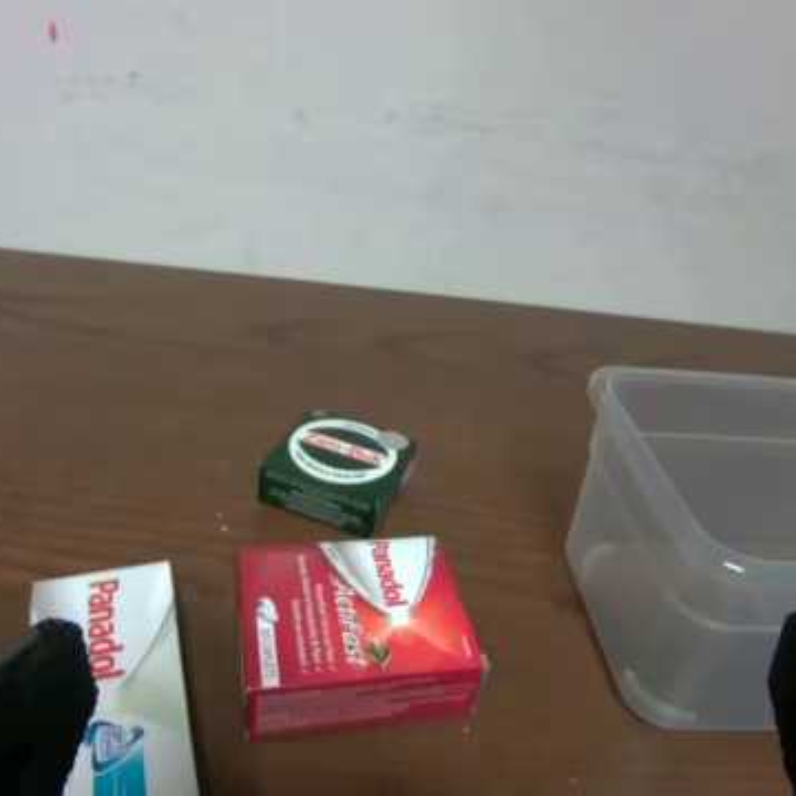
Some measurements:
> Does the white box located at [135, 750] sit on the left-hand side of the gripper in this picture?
Yes
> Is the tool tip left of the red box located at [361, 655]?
No
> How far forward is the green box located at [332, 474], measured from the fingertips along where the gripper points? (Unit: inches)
9.2 inches ahead.
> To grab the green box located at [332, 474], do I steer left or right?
Going by the photo, left.
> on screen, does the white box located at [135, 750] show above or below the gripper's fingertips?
The white box located at [135, 750] appears below the gripper's fingertips in the photo.
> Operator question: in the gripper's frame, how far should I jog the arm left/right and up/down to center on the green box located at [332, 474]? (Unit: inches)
Shift 1.6 inches to the left and 4.6 inches down.
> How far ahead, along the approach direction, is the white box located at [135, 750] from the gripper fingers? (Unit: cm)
Estimated 8.0 centimeters.
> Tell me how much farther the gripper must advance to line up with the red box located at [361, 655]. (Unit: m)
Roughly 0.123 meters ahead of the tips.
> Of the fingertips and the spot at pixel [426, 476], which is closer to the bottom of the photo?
The fingertips are nearer the bottom of the photo than the spot at pixel [426, 476].
